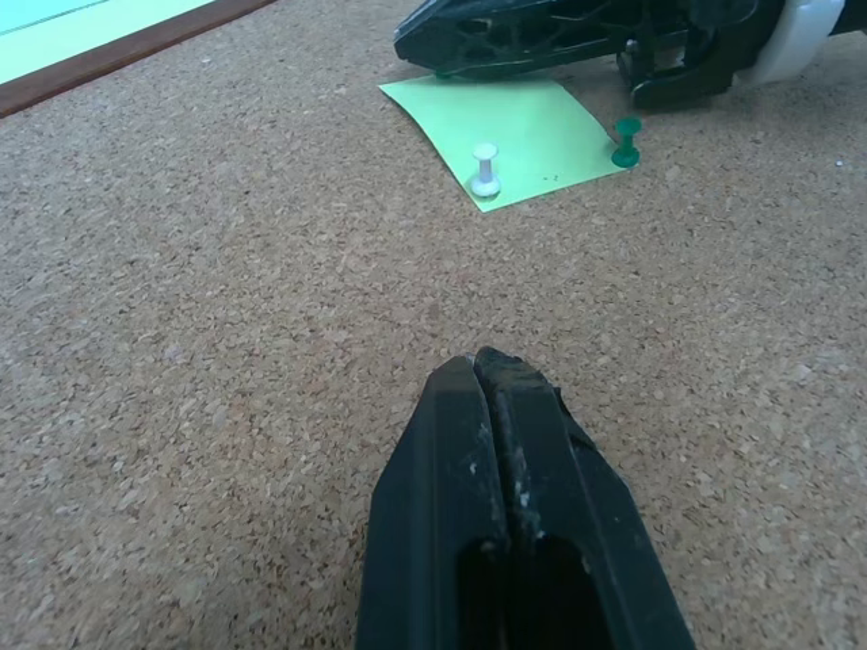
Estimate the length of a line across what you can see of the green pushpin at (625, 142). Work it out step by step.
Physical size ≈ 1.3 cm
Endpoints: (624, 167), (628, 118)
Apparent size = √((628 − 624)² + (167 − 118)²) = 49 px
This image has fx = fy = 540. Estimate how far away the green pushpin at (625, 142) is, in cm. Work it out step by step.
Distance = focal length × physical size / apparent size = 540 × 1.3 / 49 = 14.3 cm
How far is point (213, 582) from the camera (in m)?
0.084
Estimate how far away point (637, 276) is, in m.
0.127
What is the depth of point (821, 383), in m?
0.108
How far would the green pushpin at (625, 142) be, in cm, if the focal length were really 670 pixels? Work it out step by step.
Distance = focal length × physical size / apparent size = 670 × 1.3 / 49 = 17.8 cm
